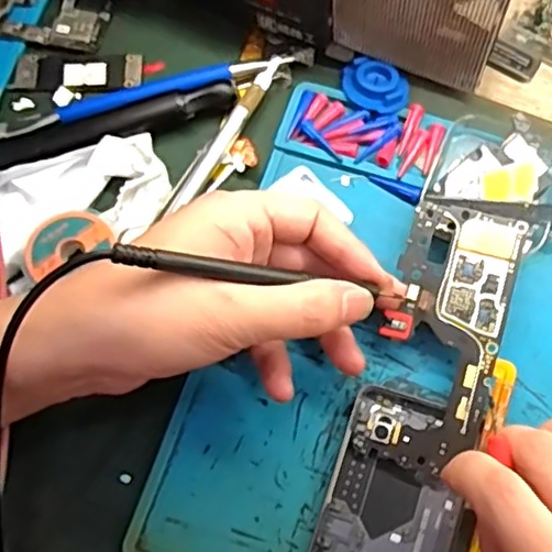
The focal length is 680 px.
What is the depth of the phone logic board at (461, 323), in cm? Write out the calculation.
Edge pixels: (486, 213), (421, 483)
Real size ≈ 12.8 cm
Apparent size = √((486 - 421)² + (483 - 213)²) = 278 px
Distance from the camera = focal length × real size / apparent size = 680 × 12.8 / 278 = 31.3 cm
